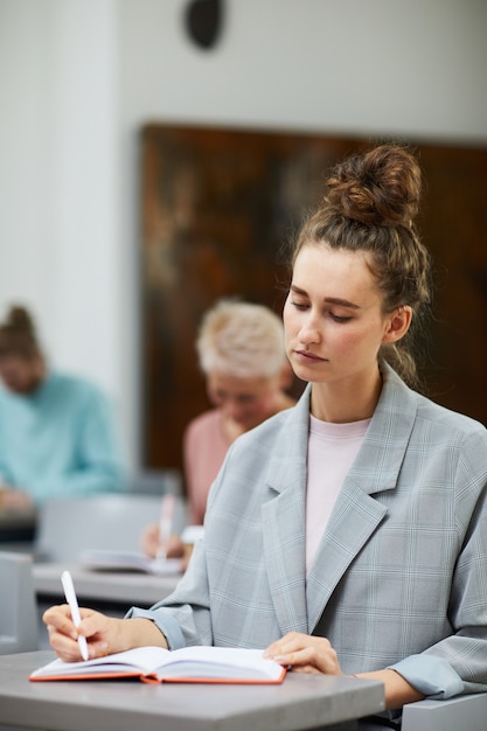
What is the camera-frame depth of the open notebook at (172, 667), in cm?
229.4
